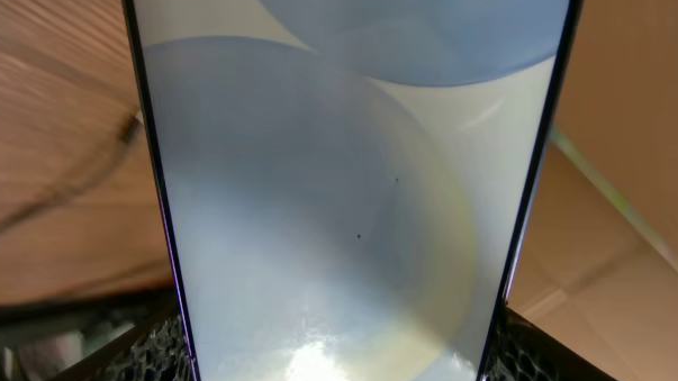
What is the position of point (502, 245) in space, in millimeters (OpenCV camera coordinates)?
(35, 12, 77)

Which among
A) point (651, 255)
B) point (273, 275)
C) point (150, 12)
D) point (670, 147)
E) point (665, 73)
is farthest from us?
point (651, 255)

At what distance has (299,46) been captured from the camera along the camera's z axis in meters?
0.065

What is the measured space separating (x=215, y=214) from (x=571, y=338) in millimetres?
1004

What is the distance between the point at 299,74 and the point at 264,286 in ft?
0.154

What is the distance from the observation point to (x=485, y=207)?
0.073 m

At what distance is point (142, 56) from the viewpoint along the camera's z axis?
6.5 cm

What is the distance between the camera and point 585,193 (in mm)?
875

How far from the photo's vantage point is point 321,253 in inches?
3.11

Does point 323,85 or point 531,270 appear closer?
point 323,85

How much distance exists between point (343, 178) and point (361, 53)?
0.023 meters

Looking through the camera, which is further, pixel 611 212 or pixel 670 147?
pixel 611 212

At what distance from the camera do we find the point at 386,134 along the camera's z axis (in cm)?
7.0

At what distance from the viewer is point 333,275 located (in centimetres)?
8.1

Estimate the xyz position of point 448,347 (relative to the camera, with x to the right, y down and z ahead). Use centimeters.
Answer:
(2.6, 3.8, 8.6)

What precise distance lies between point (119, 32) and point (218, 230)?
201 millimetres

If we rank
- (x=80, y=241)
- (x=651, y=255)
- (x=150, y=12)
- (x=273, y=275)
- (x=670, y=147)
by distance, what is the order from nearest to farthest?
(x=150, y=12)
(x=273, y=275)
(x=80, y=241)
(x=670, y=147)
(x=651, y=255)

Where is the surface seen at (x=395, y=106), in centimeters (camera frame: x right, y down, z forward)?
(1.0, -1.6, 6.8)

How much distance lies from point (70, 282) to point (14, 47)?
0.309 metres

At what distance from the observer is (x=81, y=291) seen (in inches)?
17.32

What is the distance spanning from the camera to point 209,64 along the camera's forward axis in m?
0.066

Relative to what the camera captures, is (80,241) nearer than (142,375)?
No
